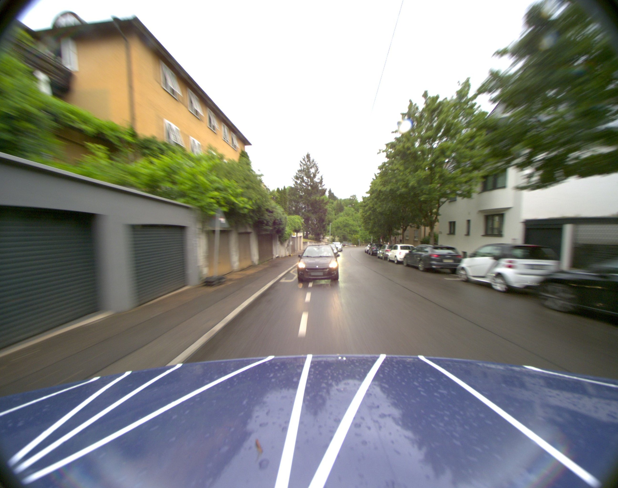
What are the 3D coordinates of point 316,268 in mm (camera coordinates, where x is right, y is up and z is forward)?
(215, -808, 8027)

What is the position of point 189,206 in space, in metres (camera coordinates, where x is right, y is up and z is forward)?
(-4.03, 1.32, 7.27)

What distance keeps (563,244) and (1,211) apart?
17.8m

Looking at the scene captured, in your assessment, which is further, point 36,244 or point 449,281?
point 449,281

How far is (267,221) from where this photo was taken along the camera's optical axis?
44.2 ft

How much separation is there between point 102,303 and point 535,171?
12424 millimetres

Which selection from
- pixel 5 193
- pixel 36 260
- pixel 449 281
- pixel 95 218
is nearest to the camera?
pixel 5 193

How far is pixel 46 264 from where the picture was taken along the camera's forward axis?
3.62 m

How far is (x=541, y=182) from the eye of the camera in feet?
23.2

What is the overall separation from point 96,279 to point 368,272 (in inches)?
406

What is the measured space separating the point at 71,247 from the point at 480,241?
2078 centimetres

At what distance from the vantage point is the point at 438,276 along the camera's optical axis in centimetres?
1065

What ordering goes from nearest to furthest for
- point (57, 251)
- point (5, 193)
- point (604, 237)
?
1. point (5, 193)
2. point (57, 251)
3. point (604, 237)

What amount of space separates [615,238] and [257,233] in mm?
18120

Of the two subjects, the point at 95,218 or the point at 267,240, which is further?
the point at 267,240

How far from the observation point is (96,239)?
4.22m

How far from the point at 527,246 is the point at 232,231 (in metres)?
16.3

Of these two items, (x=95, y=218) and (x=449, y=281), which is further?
(x=449, y=281)

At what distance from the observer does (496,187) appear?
13.9 m

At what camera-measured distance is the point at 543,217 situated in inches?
484

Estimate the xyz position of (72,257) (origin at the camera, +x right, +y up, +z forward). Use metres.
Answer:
(-4.45, -0.20, 4.06)

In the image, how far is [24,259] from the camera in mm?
3346

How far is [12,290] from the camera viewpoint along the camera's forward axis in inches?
125
